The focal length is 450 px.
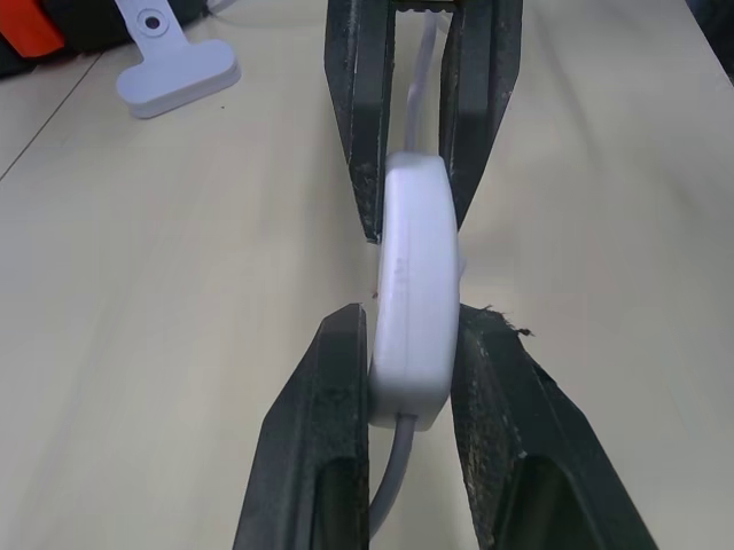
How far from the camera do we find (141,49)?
0.287 metres

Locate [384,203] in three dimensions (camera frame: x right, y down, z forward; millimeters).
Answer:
(4, -15, 93)

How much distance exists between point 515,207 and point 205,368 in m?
0.148

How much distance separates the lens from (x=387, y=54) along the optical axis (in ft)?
0.331

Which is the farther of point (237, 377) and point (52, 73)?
point (52, 73)

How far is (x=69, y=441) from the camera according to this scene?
0.168 metres

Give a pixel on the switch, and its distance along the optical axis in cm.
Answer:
(413, 293), 7.7 cm

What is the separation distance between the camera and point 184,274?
0.677 feet

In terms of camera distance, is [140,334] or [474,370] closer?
[474,370]

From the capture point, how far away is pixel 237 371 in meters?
0.175

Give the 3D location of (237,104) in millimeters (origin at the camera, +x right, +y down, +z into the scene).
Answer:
(-79, -106, 277)

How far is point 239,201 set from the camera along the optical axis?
0.747 ft

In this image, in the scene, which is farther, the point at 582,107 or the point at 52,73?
the point at 52,73

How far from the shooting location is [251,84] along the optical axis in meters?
0.287

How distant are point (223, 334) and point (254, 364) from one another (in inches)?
0.83

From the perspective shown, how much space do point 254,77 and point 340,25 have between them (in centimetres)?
21.1

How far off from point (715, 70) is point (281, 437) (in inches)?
11.64

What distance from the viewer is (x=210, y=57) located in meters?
0.287
